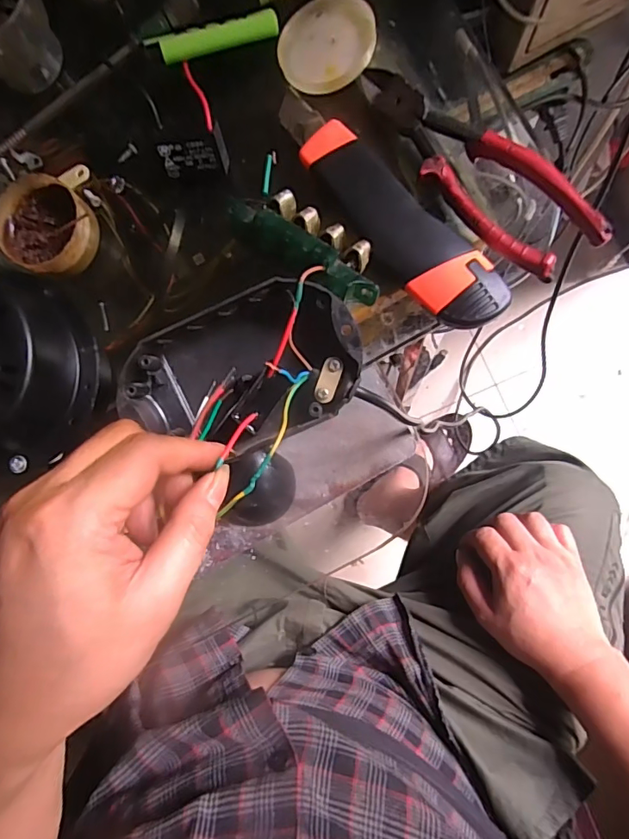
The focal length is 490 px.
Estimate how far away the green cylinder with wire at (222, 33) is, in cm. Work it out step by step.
Edge pixels: (159, 53), (278, 21)
True size across the line of sight ≈ 7.1 cm
Apparent size = sqrt((278 - 159)^2 + (53 - 21)^2) = 123 px
Distance = focal length * true size / apparent size = 490 * 7.1 / 123 = 28.3 cm
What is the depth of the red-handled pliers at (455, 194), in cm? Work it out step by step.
Edge pixels: (367, 71), (611, 238)
True size across the line of sight ≈ 15.8 cm
Apparent size = sqrt((611 - 367)^2 + (238 - 71)^2) = 296 px
Distance = focal length * true size / apparent size = 490 * 15.8 / 296 = 26.2 cm
